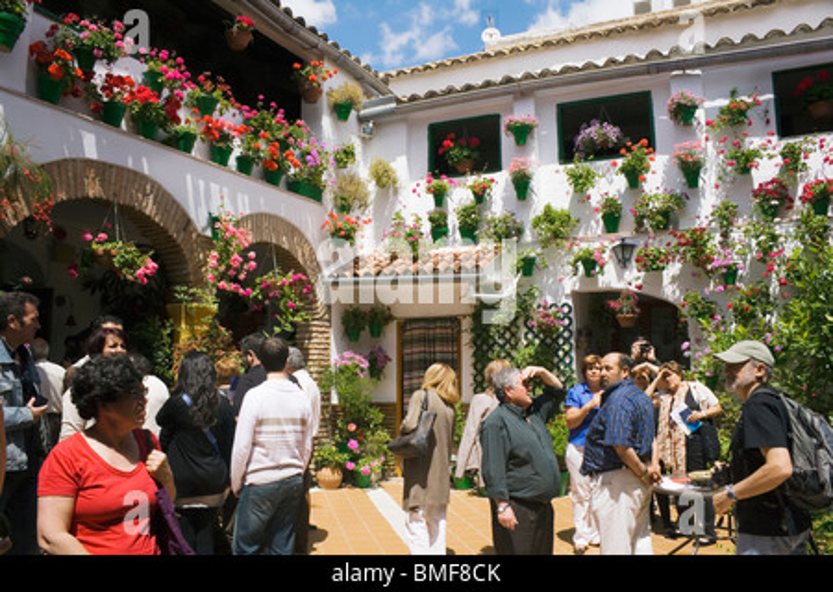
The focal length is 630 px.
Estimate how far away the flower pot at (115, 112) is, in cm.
656.6
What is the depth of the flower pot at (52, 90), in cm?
592.6
